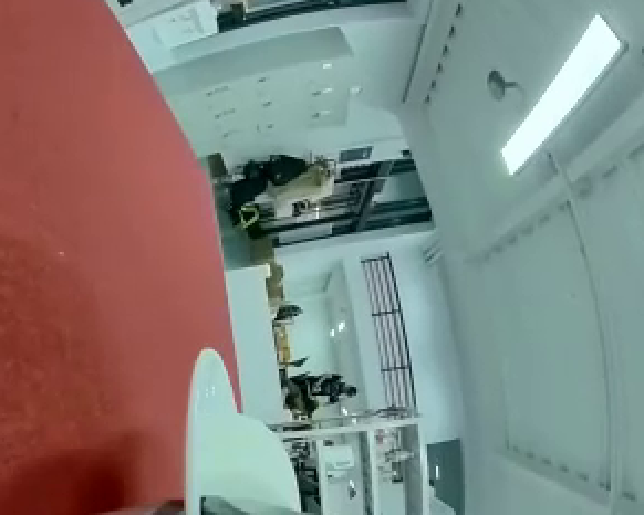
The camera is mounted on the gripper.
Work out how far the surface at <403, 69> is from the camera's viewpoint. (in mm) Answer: Approx. 3648 mm.
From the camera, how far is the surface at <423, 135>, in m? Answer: Approx. 4.079 m.
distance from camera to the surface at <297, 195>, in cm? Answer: Approx. 437.8 cm.
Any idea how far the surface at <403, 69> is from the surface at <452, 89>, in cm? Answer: Approx. 52.6 cm.
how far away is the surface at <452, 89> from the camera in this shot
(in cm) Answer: Approx. 351.2 cm.
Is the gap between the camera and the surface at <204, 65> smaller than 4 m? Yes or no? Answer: Yes.
